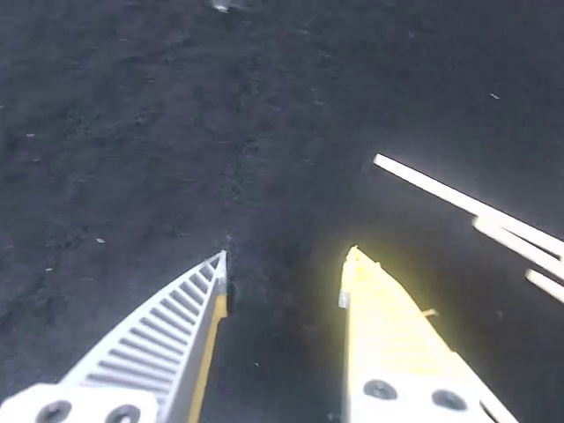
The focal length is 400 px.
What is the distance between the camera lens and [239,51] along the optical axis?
0.600 feet

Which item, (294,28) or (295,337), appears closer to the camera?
(295,337)

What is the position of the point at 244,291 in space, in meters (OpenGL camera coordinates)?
(-0.011, -0.035, -0.163)

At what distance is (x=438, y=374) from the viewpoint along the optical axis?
0.265ft

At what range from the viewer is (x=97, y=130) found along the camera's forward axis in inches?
6.77

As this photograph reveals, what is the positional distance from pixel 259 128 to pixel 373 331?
108 mm

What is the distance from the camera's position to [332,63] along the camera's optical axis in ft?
0.607

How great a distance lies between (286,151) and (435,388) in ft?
0.388

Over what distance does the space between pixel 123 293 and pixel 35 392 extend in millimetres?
91

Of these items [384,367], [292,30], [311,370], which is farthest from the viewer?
[292,30]

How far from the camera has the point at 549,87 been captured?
7.47 inches

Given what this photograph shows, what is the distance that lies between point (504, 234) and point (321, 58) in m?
0.112

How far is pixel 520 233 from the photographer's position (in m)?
0.174

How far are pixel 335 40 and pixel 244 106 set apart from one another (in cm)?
5.4

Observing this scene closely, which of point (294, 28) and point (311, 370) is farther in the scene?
point (294, 28)

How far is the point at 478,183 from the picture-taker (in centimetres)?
17.8

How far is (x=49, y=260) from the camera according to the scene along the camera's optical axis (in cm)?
16.1

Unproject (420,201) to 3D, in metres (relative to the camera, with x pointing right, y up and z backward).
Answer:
(0.065, 0.002, -0.175)

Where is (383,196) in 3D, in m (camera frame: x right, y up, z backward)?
(0.049, 0.004, -0.174)

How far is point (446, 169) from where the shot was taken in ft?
0.586

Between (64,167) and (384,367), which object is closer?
(384,367)

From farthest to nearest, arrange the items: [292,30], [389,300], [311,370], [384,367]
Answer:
1. [292,30]
2. [311,370]
3. [389,300]
4. [384,367]

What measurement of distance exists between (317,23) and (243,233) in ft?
0.344
